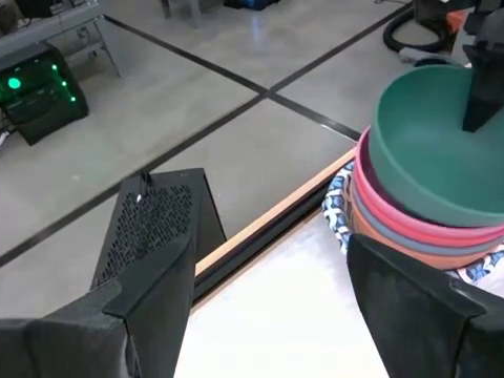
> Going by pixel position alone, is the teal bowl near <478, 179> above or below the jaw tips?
The teal bowl near <478, 179> appears above the jaw tips in the photo.
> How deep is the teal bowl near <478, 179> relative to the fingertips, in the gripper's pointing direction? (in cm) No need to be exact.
Roughly 21 cm.
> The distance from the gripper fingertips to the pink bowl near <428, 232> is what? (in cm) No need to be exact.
The pink bowl near <428, 232> is 23 cm away.
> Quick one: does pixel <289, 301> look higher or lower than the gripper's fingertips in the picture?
Pixel <289, 301> is lower in the picture.
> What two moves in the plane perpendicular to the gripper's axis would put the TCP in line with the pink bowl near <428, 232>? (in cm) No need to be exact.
The gripper should go 15 cm right and 7 cm down.
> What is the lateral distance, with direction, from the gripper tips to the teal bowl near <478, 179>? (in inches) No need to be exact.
9 in right or so.
